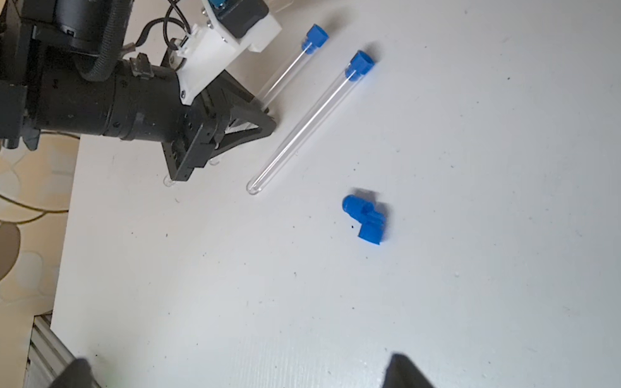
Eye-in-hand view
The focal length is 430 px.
What depth would a depth sensor at the camera report for the point at (359, 5)? (Unit: mm) Return JSON.
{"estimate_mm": 353}

Between the point at (146, 195) and the point at (258, 314), what's closest to the camera? Return JSON.
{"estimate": "point at (258, 314)"}

Check which of the point at (183, 101) and the point at (523, 197) is farther from the camera. Return JSON.
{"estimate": "point at (183, 101)"}

If you measured straight from the point at (523, 197) to the point at (146, 195) with a ruler, what would you get? (Unit: mm) Return JSON.
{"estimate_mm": 423}

How far is the point at (614, 167) from where the picture was taken? (Unit: mm) Return JSON.
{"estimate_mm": 255}

Measure how far the point at (258, 314) and the point at (359, 5) are from each other. (Unit: mm) Return JSON.
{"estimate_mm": 266}

If you stretched a string from the point at (213, 213) straight to the point at (614, 167), how long would it be? (Unit: mm) Return JSON.
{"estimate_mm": 321}

